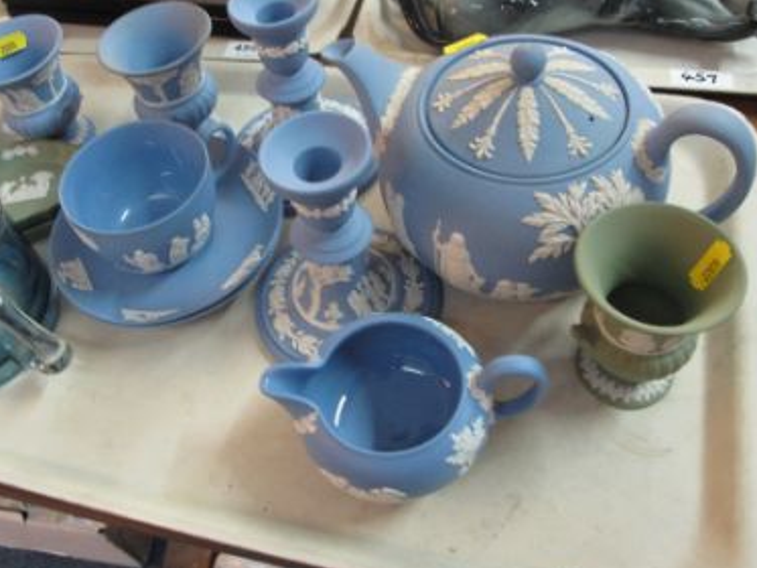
Operator: Would the blue jasperware saucer at 185,280 make it through a 20 centimeters-wide passage?
(A) Yes (B) No
Robot: A
Operator: What's the physical length of the teapot lid at 526,106?
(A) 5 centimeters (B) 9 centimeters
Robot: B
Operator: Of the two, the blue jasperware saucer at 185,280 and the teapot lid at 526,106, which one is farther back?
(A) the blue jasperware saucer (B) the teapot lid
Robot: A
Operator: From the camera, how far is the light blue jasperware teapot at 522,153?
(A) 51 centimeters (B) 26 centimeters
Robot: A
